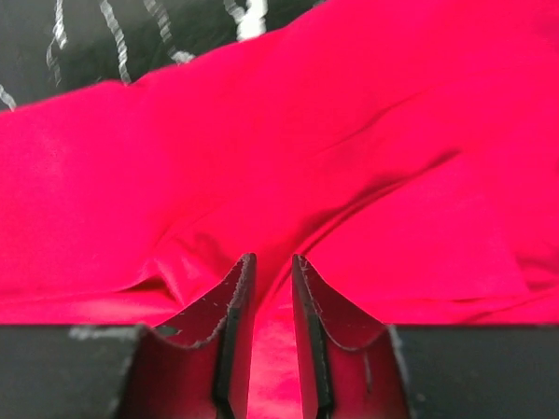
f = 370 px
| the spot at pixel (209, 235) vs the spot at pixel (22, 262) closest | spot at pixel (209, 235) |
| the spot at pixel (116, 224) depth (m) | 0.19 |
| the spot at pixel (94, 193) camera depth (m) | 0.19 |
| farther from lens, the spot at pixel (500, 417) or the spot at pixel (208, 226) | spot at pixel (208, 226) |
| direct distance the spot at pixel (500, 417)–the spot at pixel (94, 193) (m) | 0.20 |
| the spot at pixel (250, 136) distance from lens (m) | 0.17 |
| 3D distance between the spot at pixel (209, 235) and the spot at pixel (250, 136) (m) | 0.05 |
